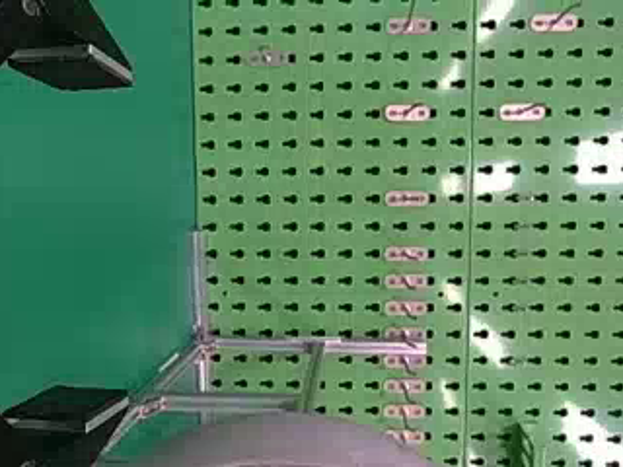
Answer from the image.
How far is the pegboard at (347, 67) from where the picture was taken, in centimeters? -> roughly 73.2 centimeters
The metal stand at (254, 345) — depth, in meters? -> roughly 0.768 meters
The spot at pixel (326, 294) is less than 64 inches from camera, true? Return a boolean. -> true
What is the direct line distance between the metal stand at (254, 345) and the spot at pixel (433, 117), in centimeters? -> roughly 52.1 centimeters
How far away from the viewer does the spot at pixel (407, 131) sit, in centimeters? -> roughly 73.1 centimeters
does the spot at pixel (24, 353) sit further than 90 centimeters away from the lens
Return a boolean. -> false
